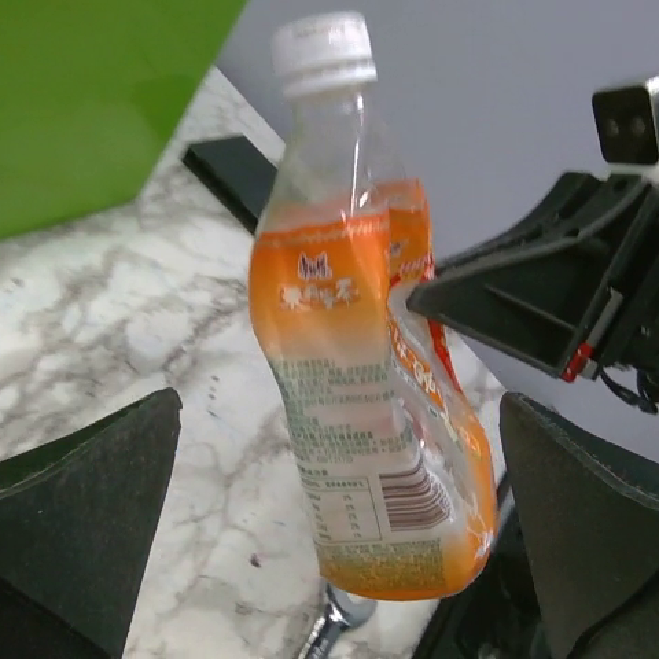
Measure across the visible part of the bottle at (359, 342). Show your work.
Actual span ≈ 18.8 cm
Endpoints: (280, 29), (424, 597)
Span in the image = sqrt((424 - 280)^2 + (597 - 29)^2) = 586 px
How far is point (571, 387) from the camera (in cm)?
74.9
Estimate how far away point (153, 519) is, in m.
0.131
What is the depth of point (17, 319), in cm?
38.8
